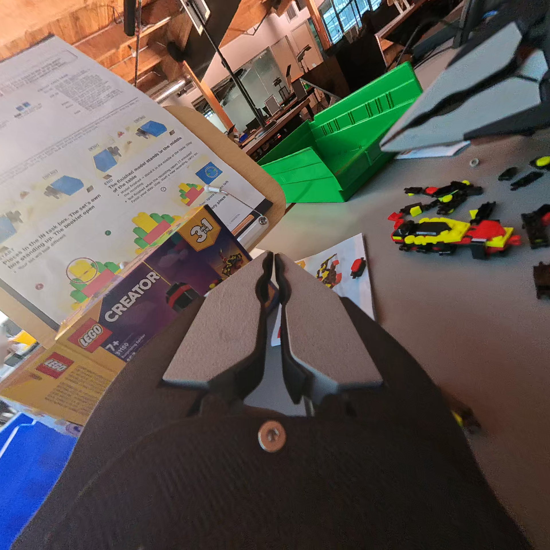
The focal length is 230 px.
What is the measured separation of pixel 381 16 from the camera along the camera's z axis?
275.8cm

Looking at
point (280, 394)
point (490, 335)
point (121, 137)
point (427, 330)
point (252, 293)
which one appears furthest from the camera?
point (121, 137)

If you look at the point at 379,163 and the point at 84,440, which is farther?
the point at 379,163

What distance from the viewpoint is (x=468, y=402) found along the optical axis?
0.123 metres

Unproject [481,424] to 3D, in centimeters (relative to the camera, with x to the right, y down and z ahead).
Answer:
(10.2, 7.4, 11.4)

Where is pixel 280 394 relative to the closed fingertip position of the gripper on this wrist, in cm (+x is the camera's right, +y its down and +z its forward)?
(0.5, 11.5, 4.0)

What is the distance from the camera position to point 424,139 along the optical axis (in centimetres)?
19.9

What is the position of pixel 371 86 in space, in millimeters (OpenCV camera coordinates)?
(169, -332, 406)

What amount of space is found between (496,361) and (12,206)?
0.456 m

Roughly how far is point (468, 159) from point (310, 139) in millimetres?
413

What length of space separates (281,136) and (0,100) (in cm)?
188.1

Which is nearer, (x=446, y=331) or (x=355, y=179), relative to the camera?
(x=446, y=331)

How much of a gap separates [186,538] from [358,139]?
23.62 inches

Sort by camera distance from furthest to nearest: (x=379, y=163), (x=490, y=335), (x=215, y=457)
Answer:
(x=379, y=163), (x=490, y=335), (x=215, y=457)

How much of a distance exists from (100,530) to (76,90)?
0.491m

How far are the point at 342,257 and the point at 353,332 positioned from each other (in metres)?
0.200

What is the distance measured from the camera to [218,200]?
321 millimetres

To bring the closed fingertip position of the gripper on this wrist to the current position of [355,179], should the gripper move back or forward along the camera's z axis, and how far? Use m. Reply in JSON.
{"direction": "forward", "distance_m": 0.205}

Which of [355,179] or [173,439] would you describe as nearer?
[173,439]

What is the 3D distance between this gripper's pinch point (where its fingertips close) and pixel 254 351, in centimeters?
8.9

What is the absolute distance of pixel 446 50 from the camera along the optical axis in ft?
1.849

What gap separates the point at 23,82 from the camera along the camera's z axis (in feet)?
1.077

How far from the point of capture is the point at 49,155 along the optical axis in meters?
0.285

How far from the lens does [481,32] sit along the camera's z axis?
0.553 feet

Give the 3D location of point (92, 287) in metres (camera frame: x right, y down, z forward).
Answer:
(-0.207, 0.014, 0.261)

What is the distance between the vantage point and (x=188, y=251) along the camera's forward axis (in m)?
0.209

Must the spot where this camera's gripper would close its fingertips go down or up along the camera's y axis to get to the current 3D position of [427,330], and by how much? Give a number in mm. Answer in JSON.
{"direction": "down", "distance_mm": 53}
